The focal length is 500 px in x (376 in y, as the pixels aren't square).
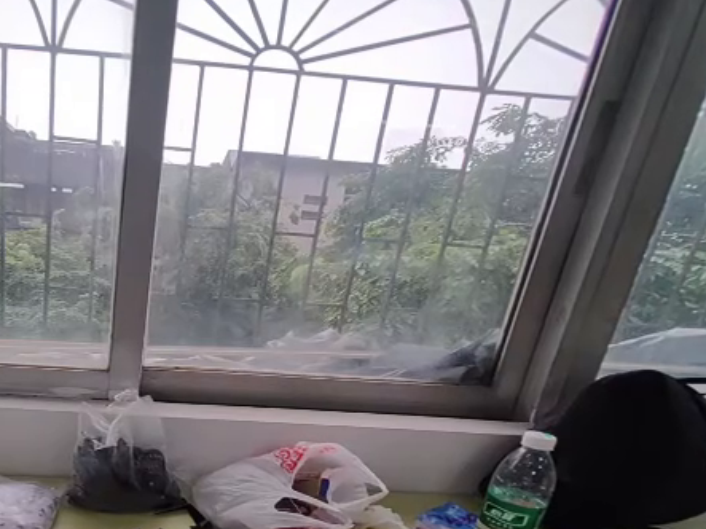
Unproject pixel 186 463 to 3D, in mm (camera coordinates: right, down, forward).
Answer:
(-237, 395, 670)

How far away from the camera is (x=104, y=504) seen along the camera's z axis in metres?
0.528

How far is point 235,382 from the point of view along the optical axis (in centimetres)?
89.7

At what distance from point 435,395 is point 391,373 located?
3.61 inches

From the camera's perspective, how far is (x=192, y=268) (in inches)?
258.89

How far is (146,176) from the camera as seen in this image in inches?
27.69

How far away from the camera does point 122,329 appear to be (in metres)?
0.697

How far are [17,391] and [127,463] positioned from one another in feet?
0.991

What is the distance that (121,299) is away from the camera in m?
0.691

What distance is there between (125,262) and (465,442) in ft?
2.333

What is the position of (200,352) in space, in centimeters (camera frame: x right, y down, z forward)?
(-32.6, 24.9, 105.8)

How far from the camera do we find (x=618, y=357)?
50.24 inches

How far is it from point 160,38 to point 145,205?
0.259 meters

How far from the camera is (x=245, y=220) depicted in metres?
6.326

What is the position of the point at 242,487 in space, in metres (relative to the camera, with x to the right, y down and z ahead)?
(-0.130, 0.379, 0.583)

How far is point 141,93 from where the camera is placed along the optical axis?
69.0 centimetres
